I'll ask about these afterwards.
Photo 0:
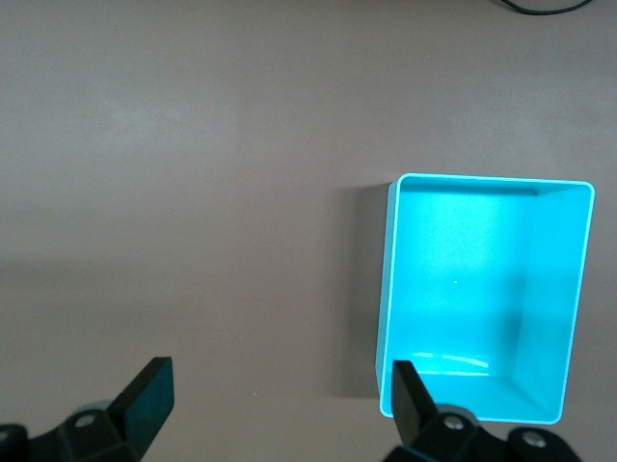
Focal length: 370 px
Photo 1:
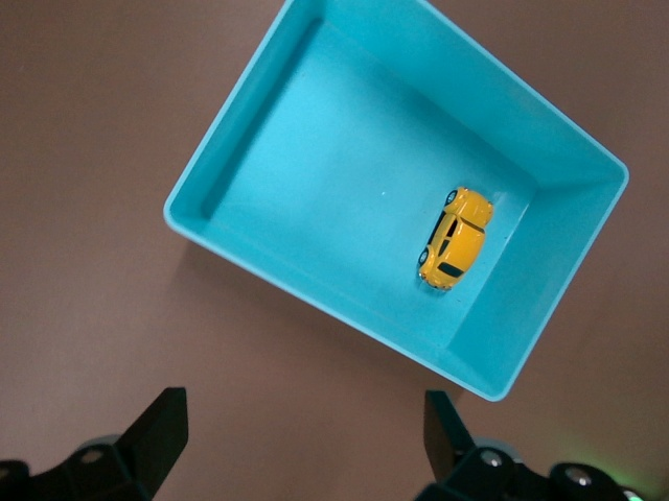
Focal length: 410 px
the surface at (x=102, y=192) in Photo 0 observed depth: 55.3 centimeters.
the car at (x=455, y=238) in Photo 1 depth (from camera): 39.5 centimeters.
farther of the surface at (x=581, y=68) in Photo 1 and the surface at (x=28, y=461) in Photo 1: The surface at (x=581, y=68) in Photo 1.
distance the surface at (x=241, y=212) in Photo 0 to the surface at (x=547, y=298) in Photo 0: 45.3 centimeters.
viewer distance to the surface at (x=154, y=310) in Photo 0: 57.8 centimeters.
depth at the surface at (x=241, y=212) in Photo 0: 55.5 centimeters.
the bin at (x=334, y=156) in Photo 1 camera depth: 39.8 centimeters.
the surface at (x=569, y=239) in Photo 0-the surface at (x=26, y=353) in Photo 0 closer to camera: The surface at (x=569, y=239) in Photo 0.
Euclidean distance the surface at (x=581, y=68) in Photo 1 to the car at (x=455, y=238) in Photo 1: 25.0 centimeters.
